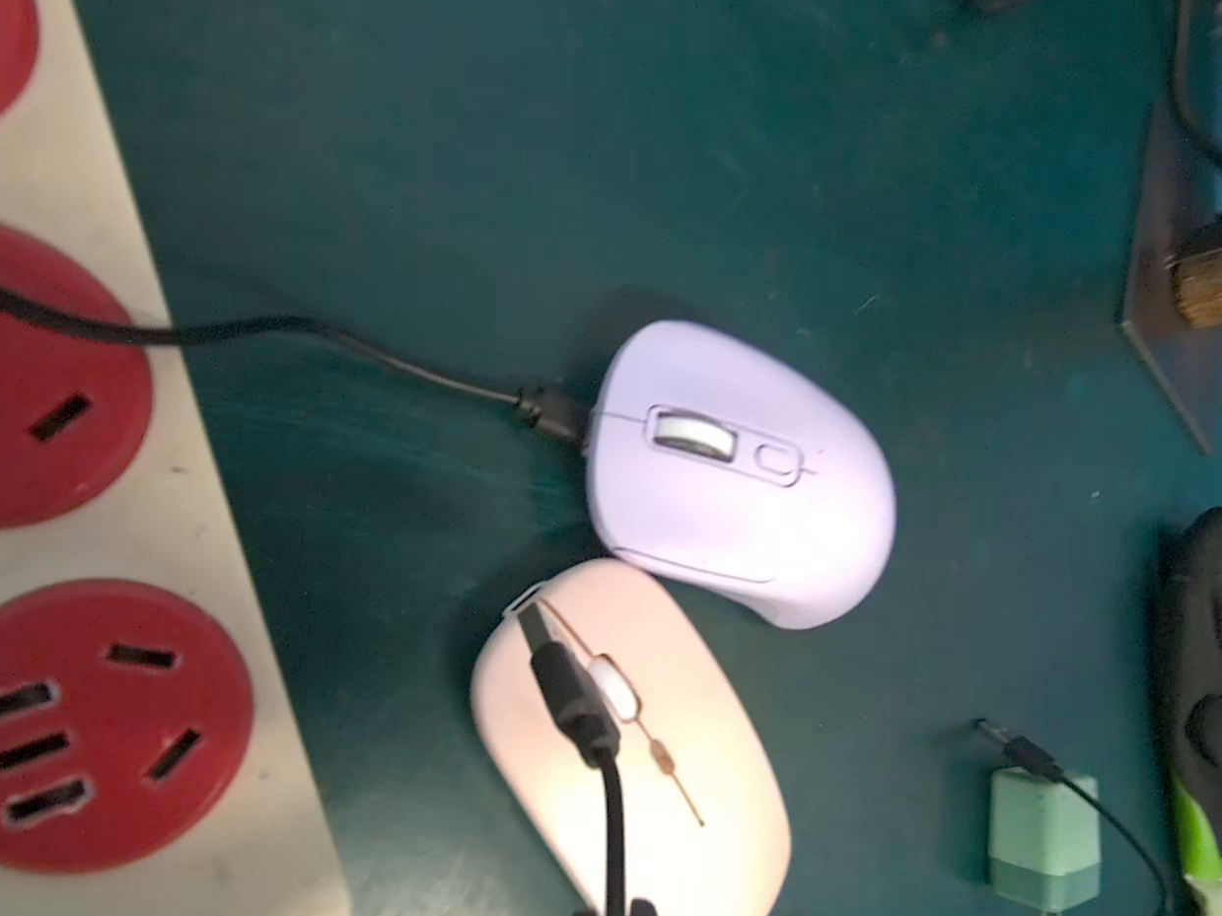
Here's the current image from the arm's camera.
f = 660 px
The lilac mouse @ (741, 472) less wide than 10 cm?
yes
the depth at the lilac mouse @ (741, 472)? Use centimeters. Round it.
about 15 cm
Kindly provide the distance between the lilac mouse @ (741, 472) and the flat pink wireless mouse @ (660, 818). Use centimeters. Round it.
about 7 cm
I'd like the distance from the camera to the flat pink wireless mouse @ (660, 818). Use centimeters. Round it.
about 15 cm
